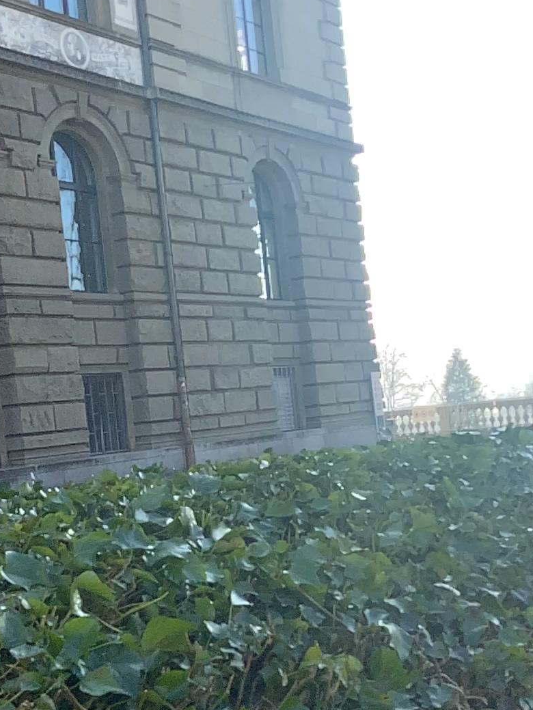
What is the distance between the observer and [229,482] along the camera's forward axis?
2.04m

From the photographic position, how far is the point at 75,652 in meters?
1.11

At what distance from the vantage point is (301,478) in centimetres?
219

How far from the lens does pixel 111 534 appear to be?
1.45m

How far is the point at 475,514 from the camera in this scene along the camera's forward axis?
2288 millimetres

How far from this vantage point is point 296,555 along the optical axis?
1.64m

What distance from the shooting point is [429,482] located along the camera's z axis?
2.48 metres
